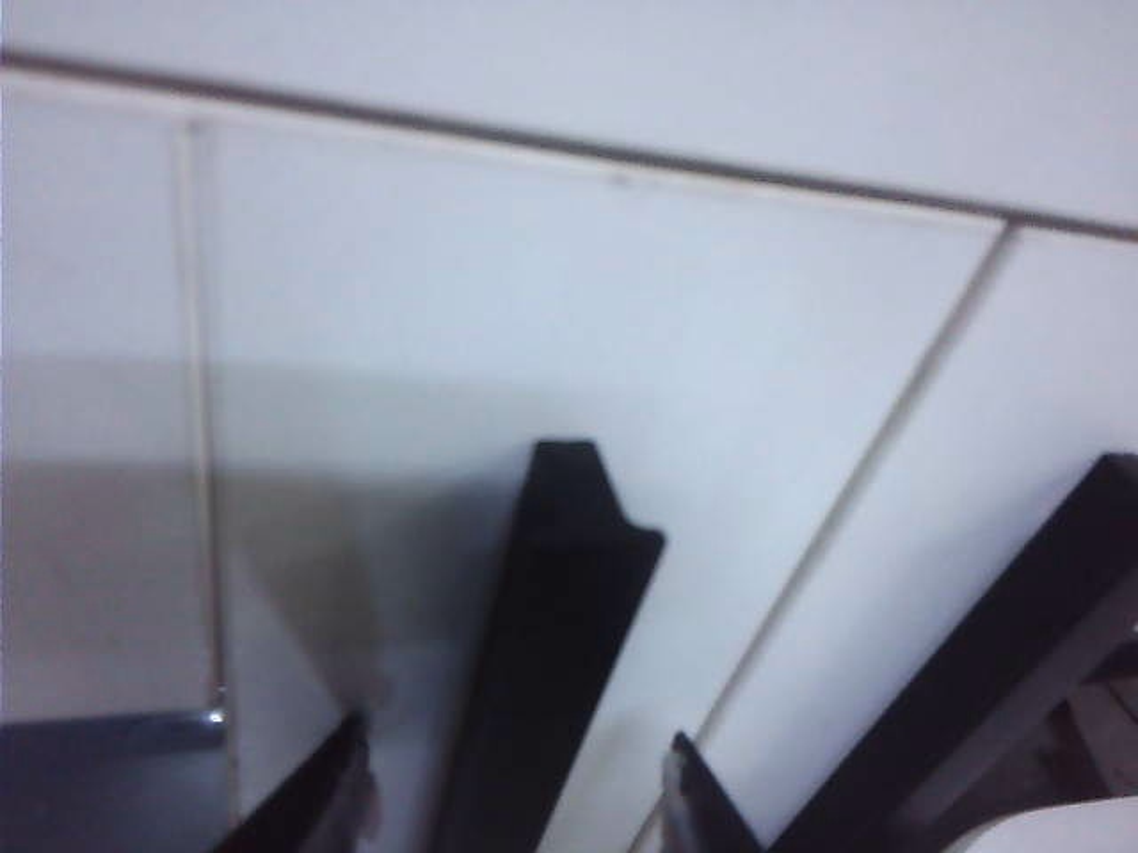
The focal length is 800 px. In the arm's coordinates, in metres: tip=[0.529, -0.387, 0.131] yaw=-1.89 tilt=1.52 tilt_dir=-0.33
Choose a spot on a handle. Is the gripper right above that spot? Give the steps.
Handle: pixel (552, 640)
Going straight down, the gripper lands at: (505, 751)
Gap right in the picture ~ 0.002 m
Gap up in the picture ~ -0.003 m
Picture right, in the arm's axes = (cos(yaw), sin(yaw)) = (cos(-1.89), sin(-1.89)) = (-0.314, -0.949)
Picture up, in the arm's axes = (-sin(yaw), cos(yaw)) = (0.949, -0.314)
Move = gap right * picture right + gap up * picture up = 0.002 * (-0.314, -0.949) + (-0.003) * (0.949, -0.314) = (-0.003, -0.001) m
Goal = tip + move = (0.529, -0.387) + (-0.003, -0.001) = (0.526, -0.388) m
Length of the move = sqrt((-0.003)**2 + (-0.001)**2) = 0.003 m
Lined up (within 0.02 m)? 0.003 < 0.02, so yes
